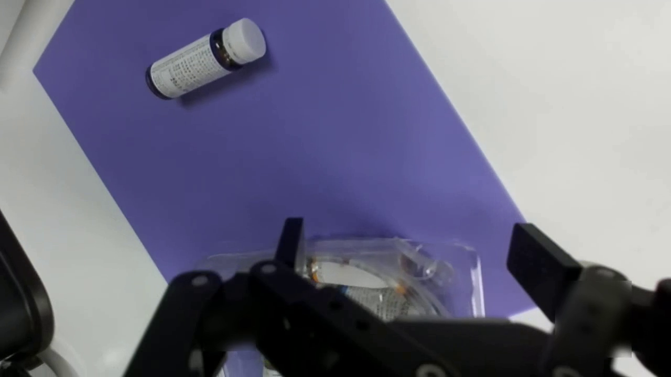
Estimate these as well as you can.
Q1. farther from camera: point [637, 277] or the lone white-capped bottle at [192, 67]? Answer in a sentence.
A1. Of point [637, 277] and the lone white-capped bottle at [192, 67], the camera is farther from the lone white-capped bottle at [192, 67].

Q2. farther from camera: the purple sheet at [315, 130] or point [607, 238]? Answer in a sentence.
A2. Of the purple sheet at [315, 130] and point [607, 238], the camera is farther from the purple sheet at [315, 130].

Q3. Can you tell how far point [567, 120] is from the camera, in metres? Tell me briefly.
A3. From the lens, point [567, 120] is about 0.180 m away.

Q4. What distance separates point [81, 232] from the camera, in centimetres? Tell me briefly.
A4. Point [81, 232] is at a depth of 35.1 cm.

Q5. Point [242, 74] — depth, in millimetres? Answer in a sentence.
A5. Seen from the camera, point [242, 74] lies at a depth of 242 mm.

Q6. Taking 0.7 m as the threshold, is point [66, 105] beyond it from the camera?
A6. No.

